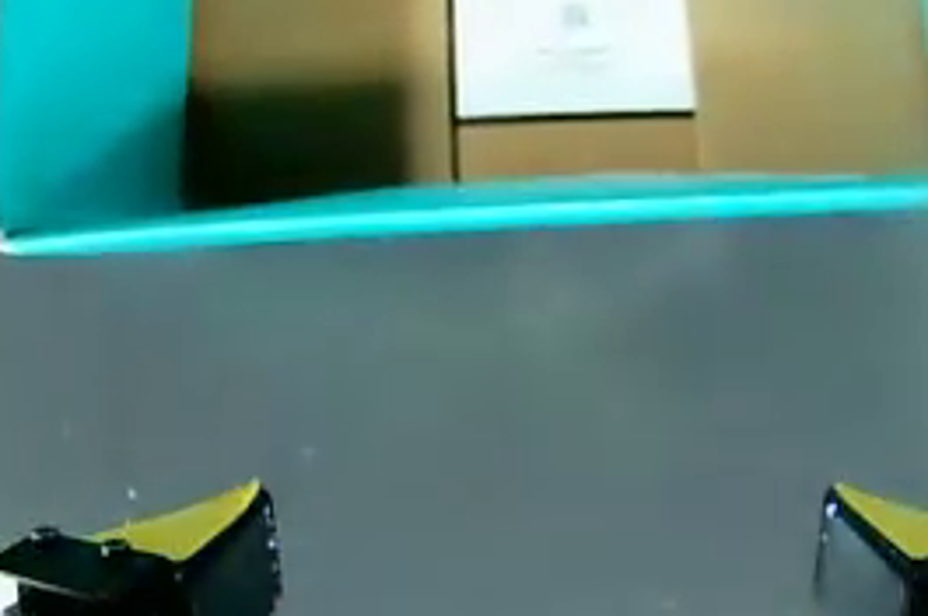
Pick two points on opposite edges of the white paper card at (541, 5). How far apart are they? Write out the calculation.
Real size ≈ 11.1 cm
Endpoints: (457, 8), (685, 2)
Size in the image = √((685 − 457)² + (8 − 2)²) = 228 px
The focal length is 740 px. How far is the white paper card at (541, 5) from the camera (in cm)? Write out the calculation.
Depth = focal length × real size ÷ size in the image = 740 × 11.1 ÷ 228 = 36.0 cm
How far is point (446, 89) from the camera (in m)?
0.344
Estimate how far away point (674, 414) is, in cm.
35.2
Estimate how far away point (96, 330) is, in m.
0.347
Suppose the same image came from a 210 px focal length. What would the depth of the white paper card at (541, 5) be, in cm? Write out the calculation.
Depth = focal length × real size ÷ size in the image = 210 × 11.1 ÷ 228 = 10.2 cm
